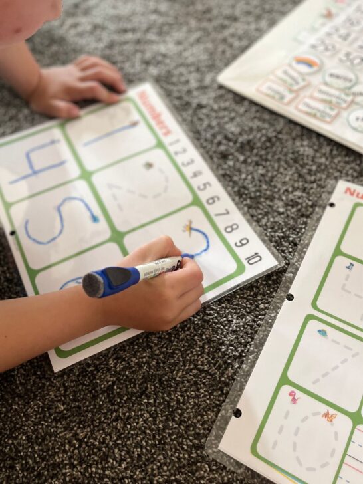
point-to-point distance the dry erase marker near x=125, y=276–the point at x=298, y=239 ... 19.2 cm.
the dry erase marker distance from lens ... 55.2 cm.
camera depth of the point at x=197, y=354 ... 60.4 cm.
